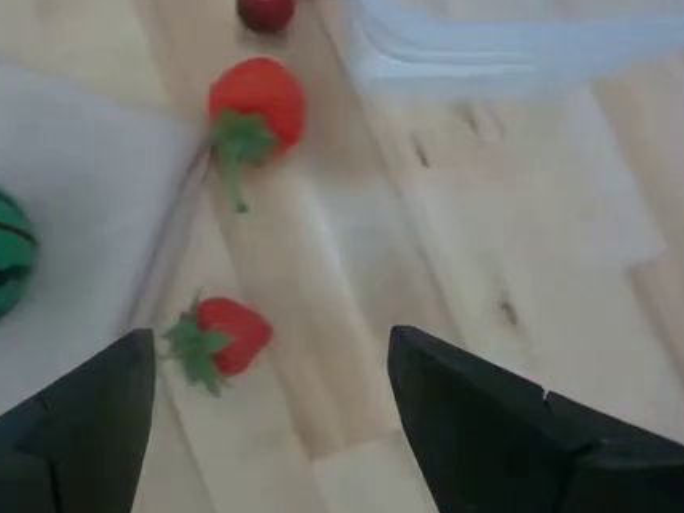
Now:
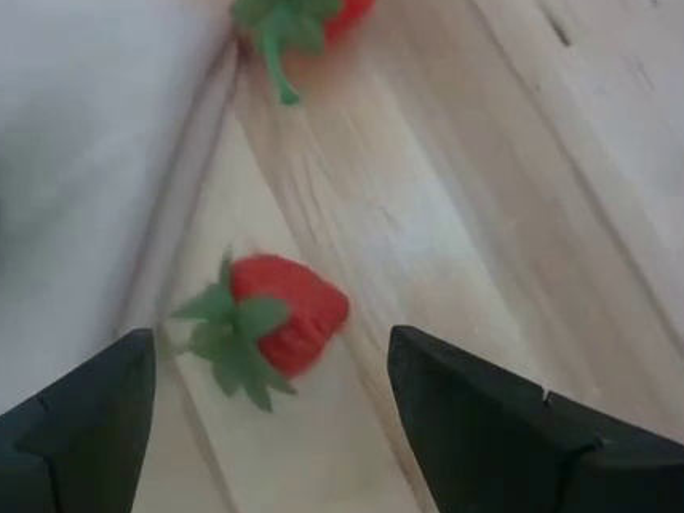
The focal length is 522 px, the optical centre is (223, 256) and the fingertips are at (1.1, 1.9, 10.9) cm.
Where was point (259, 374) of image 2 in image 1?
[212, 374]
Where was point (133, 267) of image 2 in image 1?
[135, 302]
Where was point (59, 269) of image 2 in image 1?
[85, 298]
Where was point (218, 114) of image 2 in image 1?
[194, 193]
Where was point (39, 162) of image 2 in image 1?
[71, 223]
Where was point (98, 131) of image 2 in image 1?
[113, 207]
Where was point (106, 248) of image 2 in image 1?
[117, 288]
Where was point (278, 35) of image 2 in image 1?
[238, 156]
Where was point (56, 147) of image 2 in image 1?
[83, 215]
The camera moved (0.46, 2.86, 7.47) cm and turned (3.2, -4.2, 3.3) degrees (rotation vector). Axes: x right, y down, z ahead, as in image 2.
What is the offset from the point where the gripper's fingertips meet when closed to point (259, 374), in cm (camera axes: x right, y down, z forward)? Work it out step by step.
In image 1: (212, 374)
Lens distortion: small
Without the rotation = (212, 374) rotated by (-3.2, 4.2, -3.3) degrees = (258, 405)
Parallax in y = 405 - 374 = 31 px
Pixels from centre = 405 - 256 = 149 px
Depth = (focal length × move down - pixels from centre × move ahead) / parallax = (522 × 2.86 - 149 × 7.47) / 31 = (1492.92 - 1113.03) / 31 = 379.89 / 31 = 12.3 cm
Right of the camera = (x - centre x) × depth / focal length = (259 - 223) × 12.3 / 522 = 0.8 cm
Down from the camera = (y - centre y) × depth / focal length = (374 - 256) × 12.3 / 522 = 2.8 cm
Offset = (right, down, depth) - fingertips = (0.8, 2.8, 12.3) - (1.1, 1.9, 10.9) = (-0.3, 0.9, 1.4) cm
Between the fingers? maybe
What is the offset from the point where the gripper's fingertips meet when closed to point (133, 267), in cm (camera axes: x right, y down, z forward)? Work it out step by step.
In image 1: (135, 302)
Lens distortion: small
Without the rotation = (135, 302) rotated by (-3.2, 4.2, -3.3) degrees = (177, 335)
Parallax in y = 335 - 267 = 68 px
Pixels from centre = 335 - 256 = 79 px
Depth = (focal length × move down - pixels from centre × move ahead) / parallax = (522 × 2.86 - 79 × 7.47) / 68 = (1492.92 - 590.13) / 68 = 902.79 / 68 = 13.3 cm
Right of the camera = (x - centre x) × depth / focal length = (133 - 223) × 13.3 / 522 = -2.3 cm
Down from the camera = (y - centre y) × depth / focal length = (267 - 256) × 13.3 / 522 = 0.3 cm
Offset = (right, down, depth) - fingertips = (-2.3, 0.3, 13.3) - (1.1, 1.9, 10.9) = (-3.4, -1.6, 2.4) cm
Between the fingers? no
